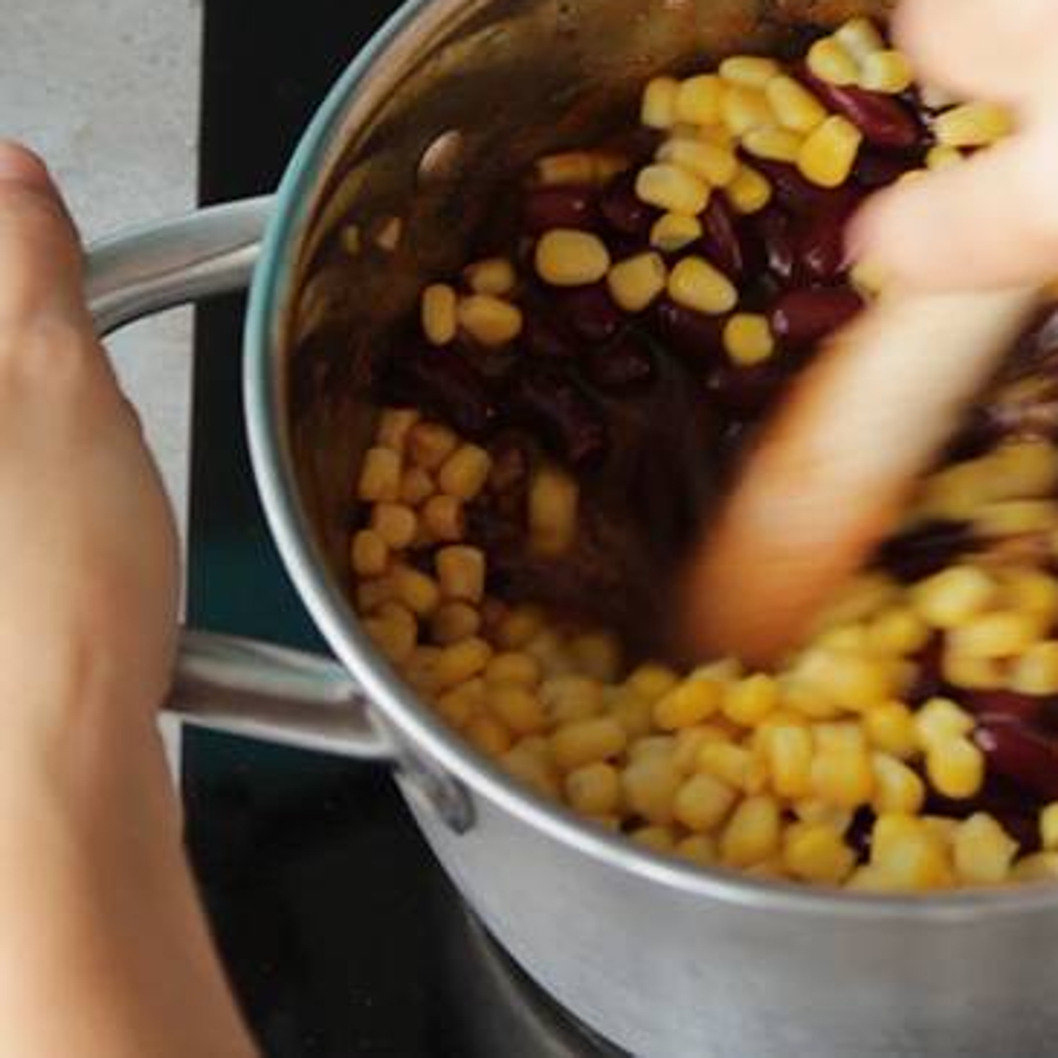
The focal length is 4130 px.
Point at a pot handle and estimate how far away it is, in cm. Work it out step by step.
Location: (207, 656)
Edges: (166, 221), (288, 743)
Size in the image = sqrt((288 - 166)^2 + (743 - 221)^2) = 536 px
True size: about 7.7 cm
Depth = focal length * true size / size in the image = 4130 * 7.7 / 536 = 59.3 cm
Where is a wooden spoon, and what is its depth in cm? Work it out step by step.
Location: (839, 468)
Edges: (697, 656), (972, 294)
Size in the image = sqrt((972 - 697)^2 + (656 - 294)^2) = 455 px
True size: about 7.4 cm
Depth = focal length * true size / size in the image = 4130 * 7.4 / 455 = 67.2 cm
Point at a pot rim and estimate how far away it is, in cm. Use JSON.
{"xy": [720, 879], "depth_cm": 56.1}
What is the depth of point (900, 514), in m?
0.688
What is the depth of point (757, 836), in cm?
64.4
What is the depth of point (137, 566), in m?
0.597
